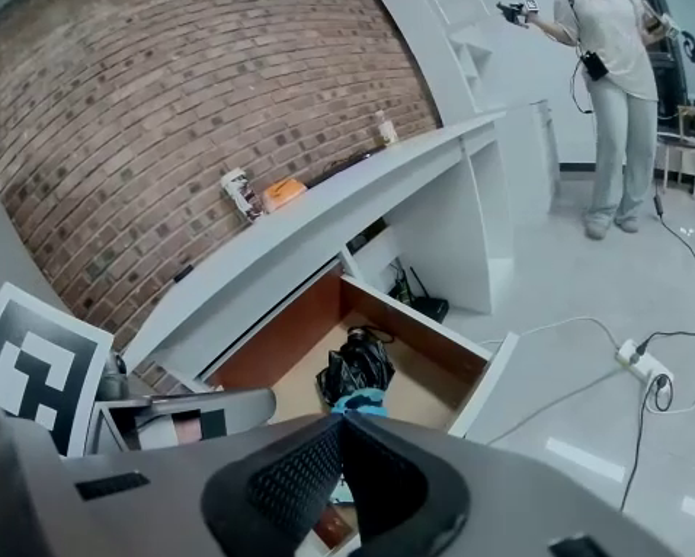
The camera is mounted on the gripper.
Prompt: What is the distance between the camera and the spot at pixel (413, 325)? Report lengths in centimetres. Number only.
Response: 31

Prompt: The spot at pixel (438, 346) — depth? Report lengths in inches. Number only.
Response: 12

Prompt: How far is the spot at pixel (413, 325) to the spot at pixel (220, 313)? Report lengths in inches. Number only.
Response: 11

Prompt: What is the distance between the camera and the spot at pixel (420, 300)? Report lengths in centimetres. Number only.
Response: 107

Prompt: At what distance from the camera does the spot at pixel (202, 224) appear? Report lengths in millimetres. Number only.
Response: 680

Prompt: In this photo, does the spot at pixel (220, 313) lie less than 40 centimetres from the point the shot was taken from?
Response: yep

